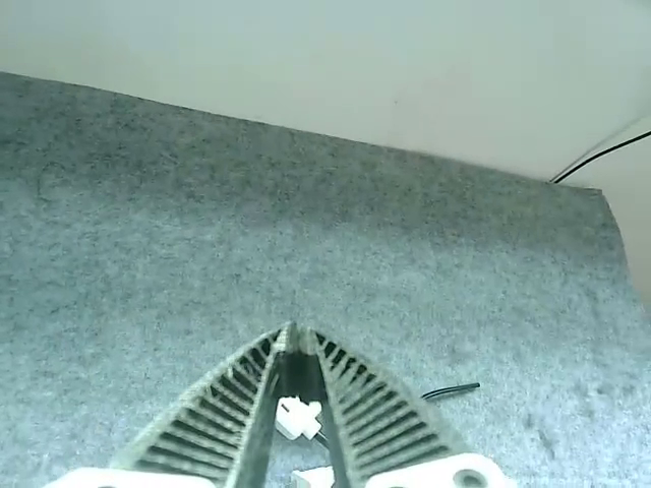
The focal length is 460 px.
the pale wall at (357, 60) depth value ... 0.385 meters
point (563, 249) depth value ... 0.485 meters
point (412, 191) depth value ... 0.450 meters
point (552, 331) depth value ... 0.427 meters
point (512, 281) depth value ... 0.439 meters
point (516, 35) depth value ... 0.373 meters
